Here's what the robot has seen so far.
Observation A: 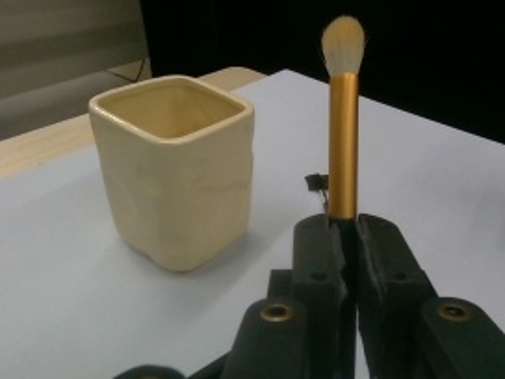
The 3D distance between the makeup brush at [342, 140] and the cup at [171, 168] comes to 0.161 meters.
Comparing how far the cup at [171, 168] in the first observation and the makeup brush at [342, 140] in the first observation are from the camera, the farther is the cup.
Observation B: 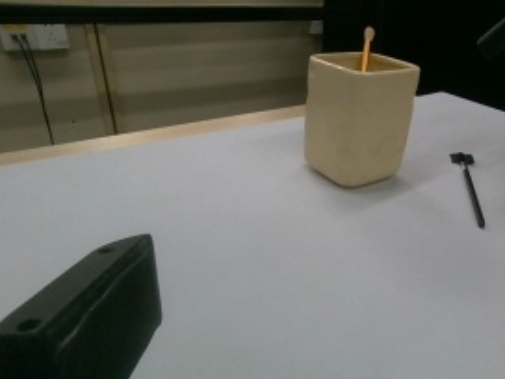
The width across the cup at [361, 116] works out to 0.098 meters.
